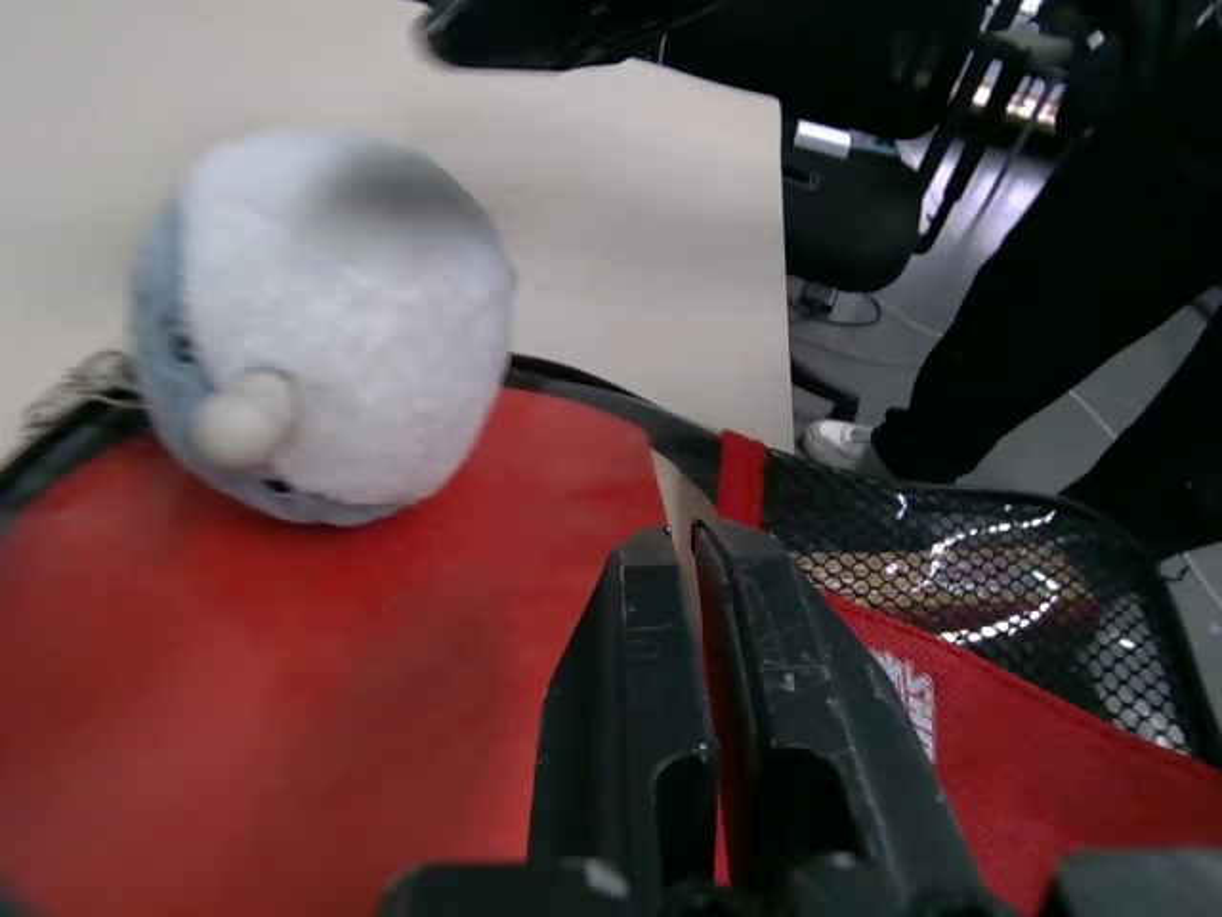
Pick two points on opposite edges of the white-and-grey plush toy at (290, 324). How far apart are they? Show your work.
Physical size ≈ 6.8 cm
Endpoints: (135, 309), (507, 345)
Size in pixels = √((507 - 135)² + (345 - 309)²) = 374 px
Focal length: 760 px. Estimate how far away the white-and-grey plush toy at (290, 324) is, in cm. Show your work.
Depth = focal length × physical size / size in pixels = 760 × 6.8 / 374 = 13.8 cm
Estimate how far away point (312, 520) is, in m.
0.152
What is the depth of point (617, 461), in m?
0.197
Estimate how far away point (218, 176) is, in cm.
12.9
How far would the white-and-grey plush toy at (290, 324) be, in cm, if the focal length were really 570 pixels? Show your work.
Depth = focal length × physical size / size in pixels = 570 × 6.8 / 374 = 10.4 cm
